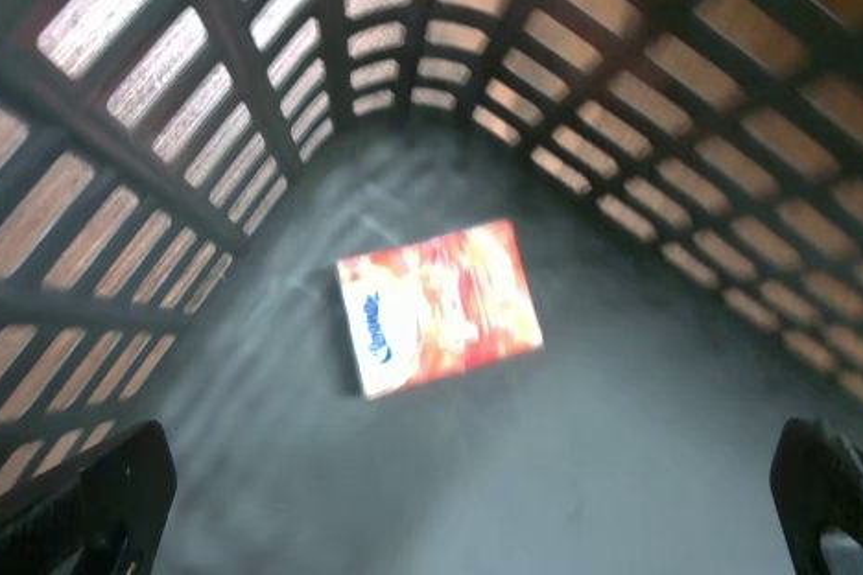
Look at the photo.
is the red packet over 10 cm wide
No.
How much distance separates the camera from the red packet in cm? Roughly is fine.
24 cm.
